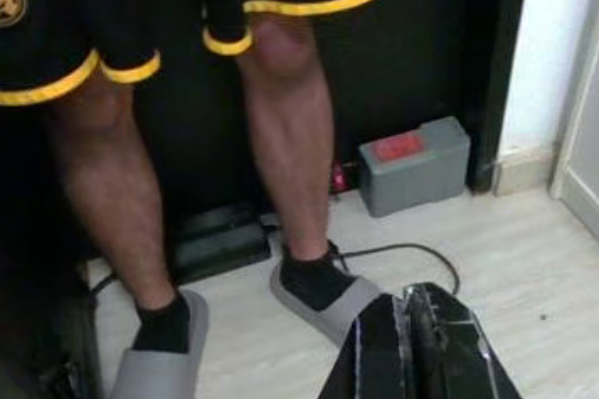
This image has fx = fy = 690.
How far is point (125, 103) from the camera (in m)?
0.680
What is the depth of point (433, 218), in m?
1.171
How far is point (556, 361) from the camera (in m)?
0.979
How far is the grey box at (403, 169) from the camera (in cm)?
111.3
